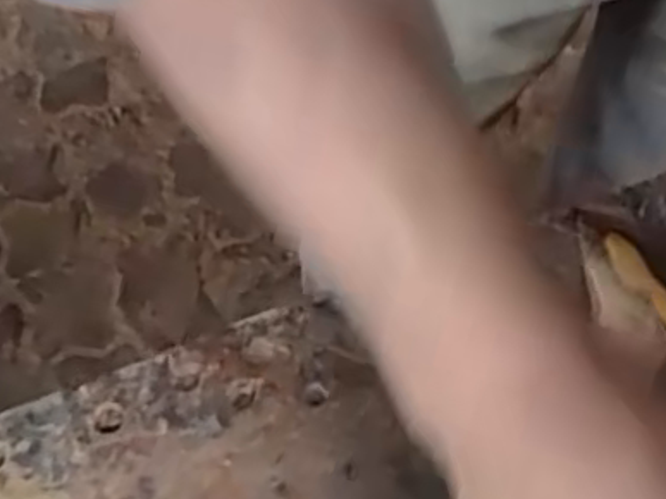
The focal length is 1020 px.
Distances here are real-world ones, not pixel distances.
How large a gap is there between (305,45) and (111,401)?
22.2cm

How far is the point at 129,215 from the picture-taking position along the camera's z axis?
4.277 ft

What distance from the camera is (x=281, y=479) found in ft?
1.390

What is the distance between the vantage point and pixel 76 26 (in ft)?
4.820

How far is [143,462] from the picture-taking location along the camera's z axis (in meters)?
0.429

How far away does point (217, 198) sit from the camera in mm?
1309

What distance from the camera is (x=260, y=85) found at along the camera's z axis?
0.925 ft

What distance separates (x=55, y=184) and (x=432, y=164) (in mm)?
1140

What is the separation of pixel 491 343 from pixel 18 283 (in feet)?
3.594

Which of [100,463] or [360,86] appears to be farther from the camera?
[100,463]

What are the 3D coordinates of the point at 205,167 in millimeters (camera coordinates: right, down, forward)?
(-163, -102, 1327)

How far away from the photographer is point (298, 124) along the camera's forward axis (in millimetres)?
278

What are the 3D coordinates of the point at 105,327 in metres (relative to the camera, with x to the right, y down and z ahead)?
(-0.278, 0.097, 1.243)

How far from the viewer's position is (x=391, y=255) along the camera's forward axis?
27.4 cm

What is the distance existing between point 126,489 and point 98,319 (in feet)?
2.777

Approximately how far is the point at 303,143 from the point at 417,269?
1.78 inches

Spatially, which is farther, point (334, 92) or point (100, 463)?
point (100, 463)

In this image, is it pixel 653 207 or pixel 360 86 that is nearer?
pixel 360 86

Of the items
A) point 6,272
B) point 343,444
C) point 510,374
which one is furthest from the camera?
point 6,272

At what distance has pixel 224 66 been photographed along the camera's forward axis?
0.287 m

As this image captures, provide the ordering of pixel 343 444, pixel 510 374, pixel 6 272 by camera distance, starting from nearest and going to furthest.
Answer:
pixel 510 374, pixel 343 444, pixel 6 272

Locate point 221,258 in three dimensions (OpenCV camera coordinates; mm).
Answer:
(-139, 14, 1278)
